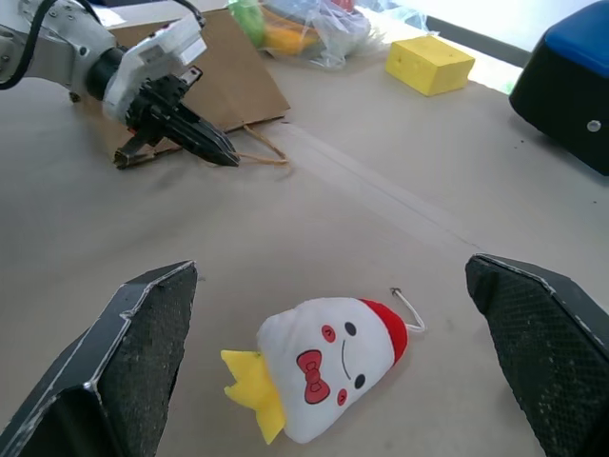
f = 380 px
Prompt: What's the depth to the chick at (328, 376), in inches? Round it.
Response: 8 inches

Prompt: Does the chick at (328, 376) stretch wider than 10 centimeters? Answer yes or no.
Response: No

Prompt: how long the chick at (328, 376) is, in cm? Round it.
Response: 10 centimeters

